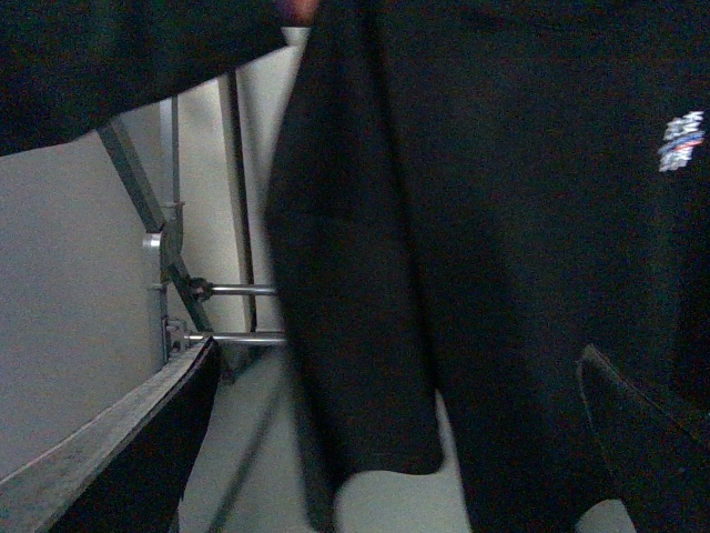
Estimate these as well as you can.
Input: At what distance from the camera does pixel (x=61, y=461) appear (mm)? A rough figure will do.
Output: Around 63 mm
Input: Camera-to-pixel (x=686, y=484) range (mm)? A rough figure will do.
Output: Around 72 mm
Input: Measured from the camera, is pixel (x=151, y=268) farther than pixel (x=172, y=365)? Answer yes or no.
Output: Yes
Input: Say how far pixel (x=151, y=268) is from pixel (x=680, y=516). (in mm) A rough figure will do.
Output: Around 921 mm
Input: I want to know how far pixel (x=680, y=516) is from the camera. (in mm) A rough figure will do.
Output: Around 73 mm
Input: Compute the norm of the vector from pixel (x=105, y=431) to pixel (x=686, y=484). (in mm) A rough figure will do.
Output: Around 93 mm
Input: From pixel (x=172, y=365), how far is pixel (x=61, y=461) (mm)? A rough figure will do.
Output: Around 25 mm
